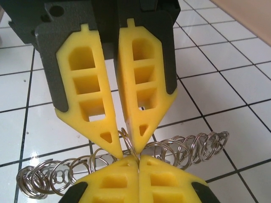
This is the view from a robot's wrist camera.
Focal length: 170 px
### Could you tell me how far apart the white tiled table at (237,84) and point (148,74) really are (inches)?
13.5 inches

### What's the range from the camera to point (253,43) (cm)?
45.6 centimetres

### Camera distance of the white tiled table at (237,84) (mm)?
356 millimetres

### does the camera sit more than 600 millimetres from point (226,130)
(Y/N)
N

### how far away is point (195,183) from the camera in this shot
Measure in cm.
6.2 centimetres

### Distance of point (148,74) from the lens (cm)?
8.7 centimetres

